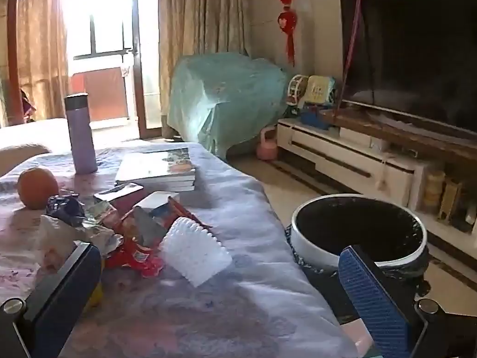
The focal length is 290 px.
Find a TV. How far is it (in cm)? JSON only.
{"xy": [444, 53], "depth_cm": 102.7}
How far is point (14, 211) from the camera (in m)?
0.507
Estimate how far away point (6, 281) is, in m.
0.300
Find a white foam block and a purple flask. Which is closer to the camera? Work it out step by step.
White foam block: at (190, 249), depth: about 35.5 cm
Purple flask: at (77, 103), depth: about 66.2 cm
Depths: 35.5 < 66.2
Answer: white foam block
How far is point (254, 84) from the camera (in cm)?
225.1
